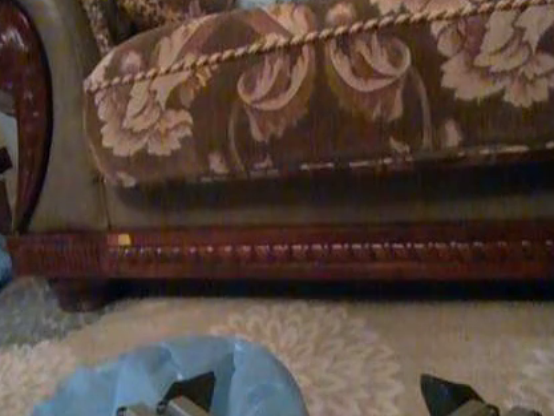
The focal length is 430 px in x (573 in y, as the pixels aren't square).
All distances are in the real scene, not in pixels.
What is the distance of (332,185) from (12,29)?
682 mm

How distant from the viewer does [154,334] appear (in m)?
0.947

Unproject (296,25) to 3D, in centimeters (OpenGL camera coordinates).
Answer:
(3.4, 22.5, -73.1)

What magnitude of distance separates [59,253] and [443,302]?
2.834 ft

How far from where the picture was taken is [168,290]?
1.096 meters

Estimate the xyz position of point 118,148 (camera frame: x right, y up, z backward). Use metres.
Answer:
(-0.292, 0.082, -0.816)

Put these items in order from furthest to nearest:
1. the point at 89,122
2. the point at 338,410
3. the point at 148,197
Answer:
the point at 148,197 → the point at 89,122 → the point at 338,410

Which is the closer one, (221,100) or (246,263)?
(221,100)

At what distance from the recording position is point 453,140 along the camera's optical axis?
672 millimetres

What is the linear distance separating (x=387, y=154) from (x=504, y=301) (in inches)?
15.90

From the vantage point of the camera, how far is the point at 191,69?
2.522 ft

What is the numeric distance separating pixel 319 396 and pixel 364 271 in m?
0.217

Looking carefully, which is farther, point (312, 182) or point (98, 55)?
point (98, 55)

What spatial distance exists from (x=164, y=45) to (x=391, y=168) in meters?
0.436

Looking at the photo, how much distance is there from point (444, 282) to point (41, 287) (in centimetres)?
105.3

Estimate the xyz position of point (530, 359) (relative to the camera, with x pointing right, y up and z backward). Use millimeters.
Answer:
(445, -199, -727)

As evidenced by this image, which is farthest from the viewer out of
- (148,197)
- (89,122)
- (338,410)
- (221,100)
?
(148,197)

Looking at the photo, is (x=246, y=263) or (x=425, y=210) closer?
(x=425, y=210)

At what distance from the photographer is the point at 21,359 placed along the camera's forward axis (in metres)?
0.926

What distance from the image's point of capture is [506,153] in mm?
661

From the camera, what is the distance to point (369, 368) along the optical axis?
2.513 ft

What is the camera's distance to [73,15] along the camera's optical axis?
89.3cm

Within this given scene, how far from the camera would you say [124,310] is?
1.044 metres
